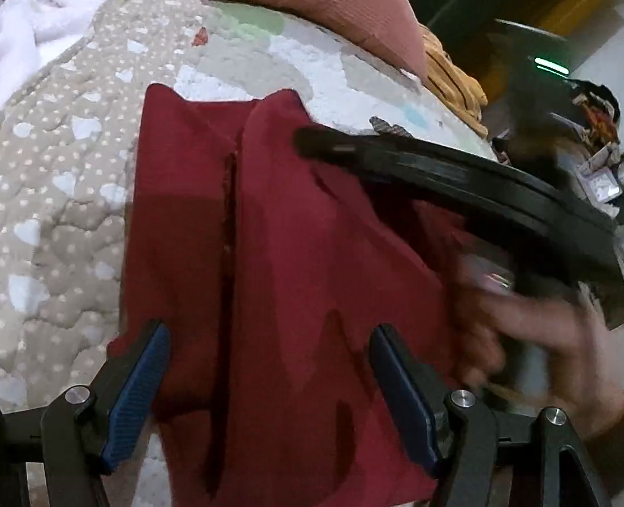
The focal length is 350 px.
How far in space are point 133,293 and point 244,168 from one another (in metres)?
0.076

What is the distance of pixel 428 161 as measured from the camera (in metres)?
0.127

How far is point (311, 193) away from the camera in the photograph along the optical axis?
0.172 meters

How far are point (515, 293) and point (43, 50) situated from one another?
0.313m

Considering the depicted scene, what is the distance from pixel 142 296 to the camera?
0.117 metres

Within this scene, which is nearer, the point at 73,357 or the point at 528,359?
the point at 73,357

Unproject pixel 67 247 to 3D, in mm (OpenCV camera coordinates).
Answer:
(-101, -2, 119)

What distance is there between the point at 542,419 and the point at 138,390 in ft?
0.354

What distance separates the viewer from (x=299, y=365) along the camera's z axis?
0.421ft

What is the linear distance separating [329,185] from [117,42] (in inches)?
7.31

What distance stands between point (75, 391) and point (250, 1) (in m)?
0.411

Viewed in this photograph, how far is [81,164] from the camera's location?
13.8cm

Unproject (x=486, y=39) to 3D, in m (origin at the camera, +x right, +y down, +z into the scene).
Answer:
(1.547, -1.767, 2.285)

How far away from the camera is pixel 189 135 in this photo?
15.8 cm

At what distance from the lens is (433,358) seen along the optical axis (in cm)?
16.8

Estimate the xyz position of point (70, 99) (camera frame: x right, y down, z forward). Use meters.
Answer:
(-0.131, -0.086, 0.145)

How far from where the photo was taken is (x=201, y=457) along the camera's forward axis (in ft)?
0.345

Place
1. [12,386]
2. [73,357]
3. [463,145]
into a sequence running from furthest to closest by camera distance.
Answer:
[463,145] > [73,357] > [12,386]

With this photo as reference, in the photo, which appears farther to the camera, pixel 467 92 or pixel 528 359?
pixel 467 92

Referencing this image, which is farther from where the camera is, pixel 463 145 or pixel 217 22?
pixel 463 145

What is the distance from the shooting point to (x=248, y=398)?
4.34 inches

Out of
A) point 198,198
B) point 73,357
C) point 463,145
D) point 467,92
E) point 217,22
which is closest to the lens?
point 73,357

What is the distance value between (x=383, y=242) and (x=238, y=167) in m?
0.083
